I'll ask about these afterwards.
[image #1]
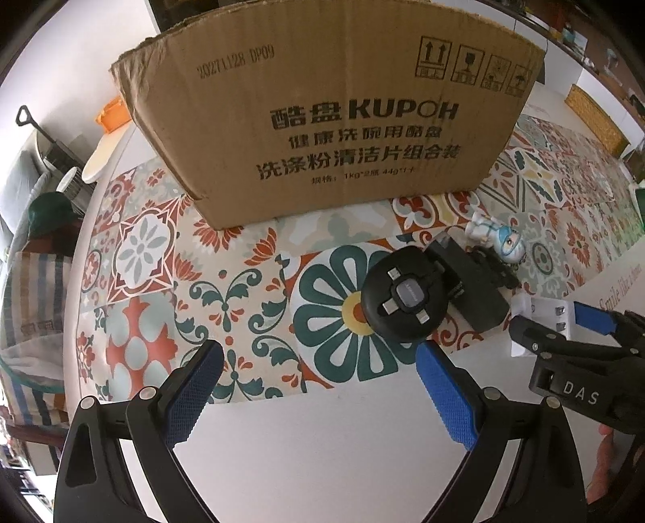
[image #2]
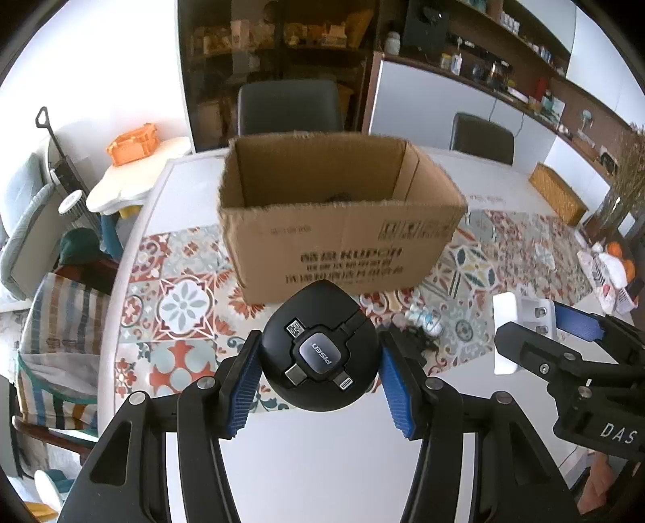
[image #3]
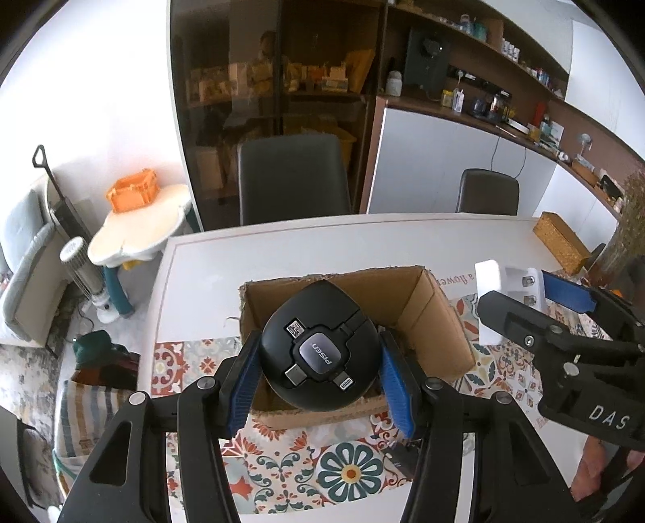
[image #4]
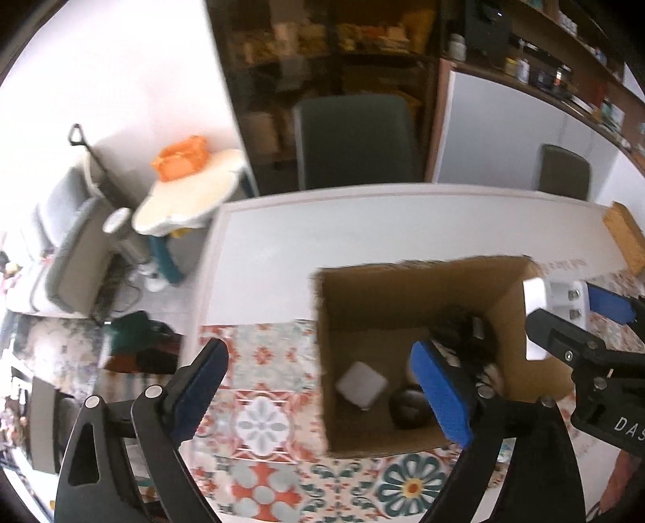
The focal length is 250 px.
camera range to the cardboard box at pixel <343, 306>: 0.26 meters
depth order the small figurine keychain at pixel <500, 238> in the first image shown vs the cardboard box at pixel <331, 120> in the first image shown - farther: the small figurine keychain
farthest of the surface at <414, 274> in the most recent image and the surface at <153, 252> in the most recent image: the surface at <153, 252> in the most recent image
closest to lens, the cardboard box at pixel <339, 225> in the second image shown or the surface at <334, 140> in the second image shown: the cardboard box at pixel <339, 225> in the second image shown
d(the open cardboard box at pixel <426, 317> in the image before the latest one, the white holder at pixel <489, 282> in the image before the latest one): 0.22 meters
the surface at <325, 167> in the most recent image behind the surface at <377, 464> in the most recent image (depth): 0.51 meters
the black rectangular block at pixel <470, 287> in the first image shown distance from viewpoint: 0.13 meters
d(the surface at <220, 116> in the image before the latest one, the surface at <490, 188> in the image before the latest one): 1.11 meters
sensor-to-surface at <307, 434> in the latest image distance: 0.26 meters
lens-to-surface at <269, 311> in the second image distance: 0.30 meters
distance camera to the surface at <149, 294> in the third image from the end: 0.29 meters
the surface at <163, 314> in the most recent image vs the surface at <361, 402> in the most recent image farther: the surface at <163, 314> in the most recent image
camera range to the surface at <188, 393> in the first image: 0.07 meters
